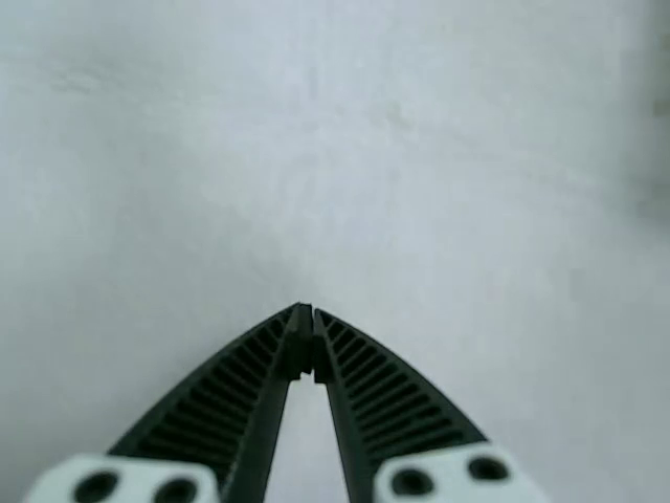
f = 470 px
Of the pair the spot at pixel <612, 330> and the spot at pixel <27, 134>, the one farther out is the spot at pixel <27, 134>.
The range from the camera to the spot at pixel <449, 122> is 6 in.
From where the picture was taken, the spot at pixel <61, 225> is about 6 in away.
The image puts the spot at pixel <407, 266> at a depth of 6 in.
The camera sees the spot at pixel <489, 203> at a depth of 6 in.
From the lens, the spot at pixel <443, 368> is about 6 in away.
